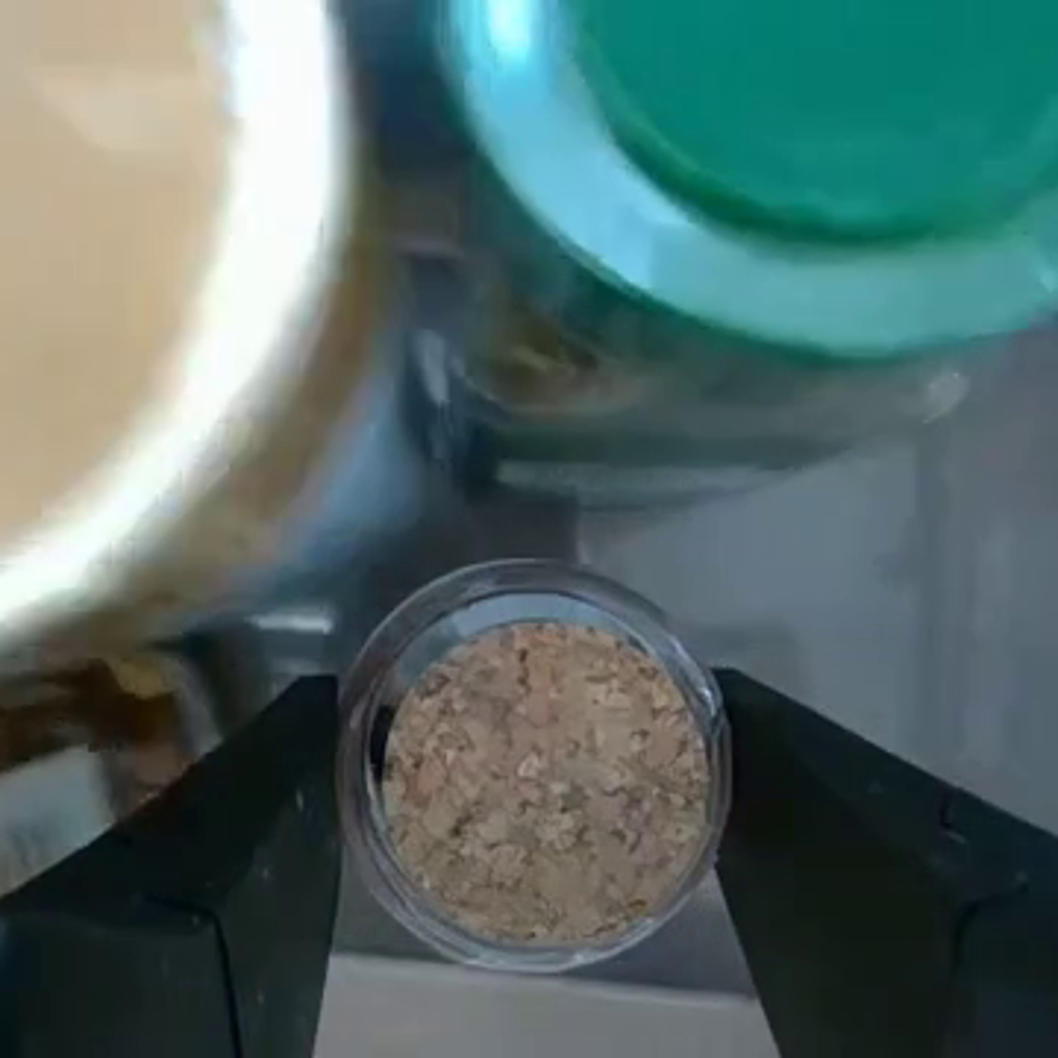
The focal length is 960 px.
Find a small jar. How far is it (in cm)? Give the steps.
Pixel: (498, 592)
Opposite edges: (534, 562), (534, 971)
Size in pixels = 971 - 562 = 409 px
True size ~ 3.7 cm
Depth = focal length * true size / size in pixels = 960 * 3.7 / 409 = 8.7 cm
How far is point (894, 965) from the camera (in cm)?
6.6
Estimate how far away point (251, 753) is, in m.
0.083
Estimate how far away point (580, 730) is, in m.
0.084
